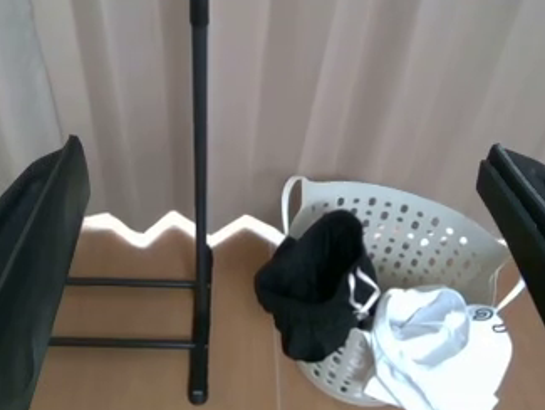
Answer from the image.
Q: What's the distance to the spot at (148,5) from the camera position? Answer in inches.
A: around 41 in
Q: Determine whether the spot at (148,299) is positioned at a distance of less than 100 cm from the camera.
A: no
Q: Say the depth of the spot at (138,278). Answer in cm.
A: around 136 cm
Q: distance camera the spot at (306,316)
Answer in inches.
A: around 35 in
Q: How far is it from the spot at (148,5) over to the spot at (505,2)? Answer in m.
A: around 0.67 m
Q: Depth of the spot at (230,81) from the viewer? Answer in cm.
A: around 113 cm
